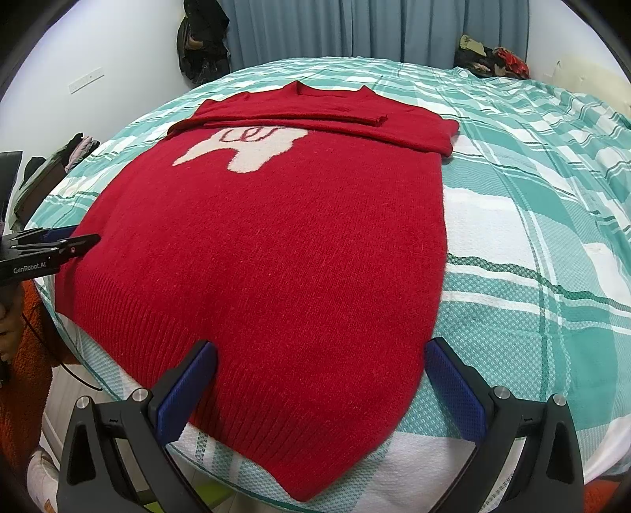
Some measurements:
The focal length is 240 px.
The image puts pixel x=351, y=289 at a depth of 105 millimeters.
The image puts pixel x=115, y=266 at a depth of 118 millimeters.
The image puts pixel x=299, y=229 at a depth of 125 millimeters.
